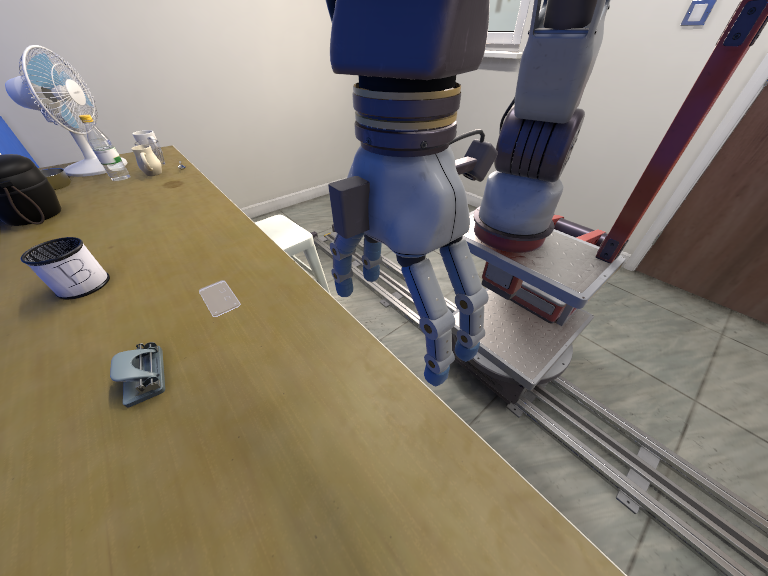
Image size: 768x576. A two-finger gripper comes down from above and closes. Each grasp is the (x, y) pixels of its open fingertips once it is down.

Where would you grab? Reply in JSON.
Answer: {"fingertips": [[107, 395], [167, 364]]}

